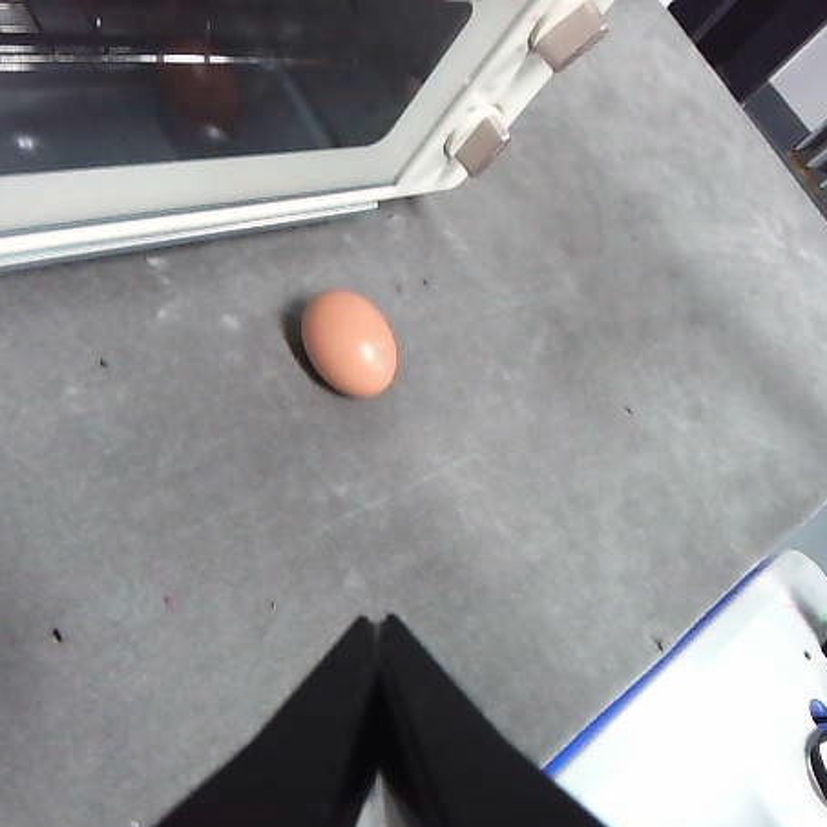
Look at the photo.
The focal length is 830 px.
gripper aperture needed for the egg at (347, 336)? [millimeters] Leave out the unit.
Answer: 58
